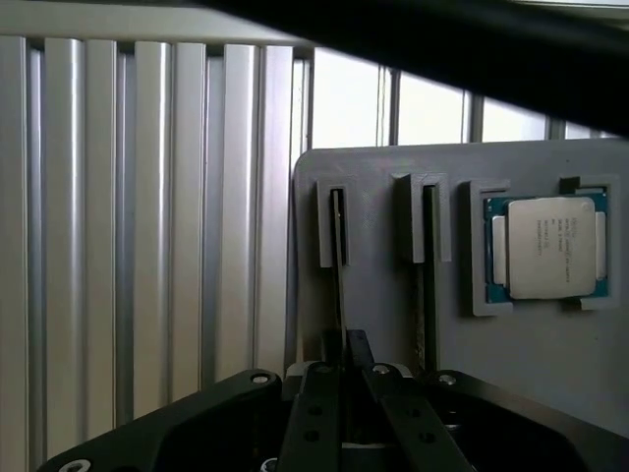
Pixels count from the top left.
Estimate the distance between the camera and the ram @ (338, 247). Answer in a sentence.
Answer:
The z-distance from the camera to the ram @ (338, 247) is 160 mm.
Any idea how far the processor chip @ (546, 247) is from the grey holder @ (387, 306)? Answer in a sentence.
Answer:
Between the processor chip @ (546, 247) and the grey holder @ (387, 306), the distance is 73 mm.
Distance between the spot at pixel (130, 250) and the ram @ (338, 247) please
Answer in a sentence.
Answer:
Measured in 3D, the distance from the spot at pixel (130, 250) to the ram @ (338, 247) is 97 mm.
